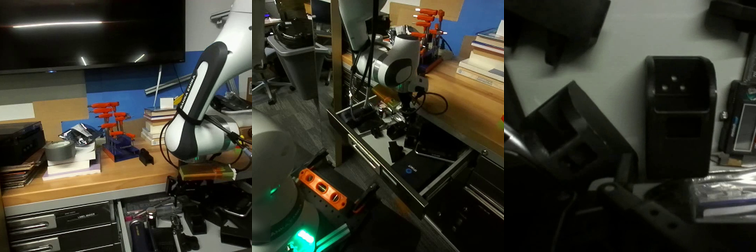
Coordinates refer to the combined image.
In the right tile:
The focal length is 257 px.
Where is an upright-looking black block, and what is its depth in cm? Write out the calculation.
Position in the image: (679, 140)
Edge pixels: (680, 56), (680, 178)
Apparent span = 178 - 56 = 122 px
Physical span ~ 8.8 cm
Depth = focal length * physical span / apparent span = 257 * 8.8 / 122 = 18.5 cm
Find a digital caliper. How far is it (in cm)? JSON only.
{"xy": [748, 122], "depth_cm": 20.5}
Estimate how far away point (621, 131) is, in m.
0.216
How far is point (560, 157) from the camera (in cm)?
17.6
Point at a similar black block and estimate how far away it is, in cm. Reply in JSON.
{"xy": [580, 129], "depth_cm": 16.7}
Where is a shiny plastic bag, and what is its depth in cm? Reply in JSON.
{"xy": [738, 189], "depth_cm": 21.5}
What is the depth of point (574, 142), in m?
0.171
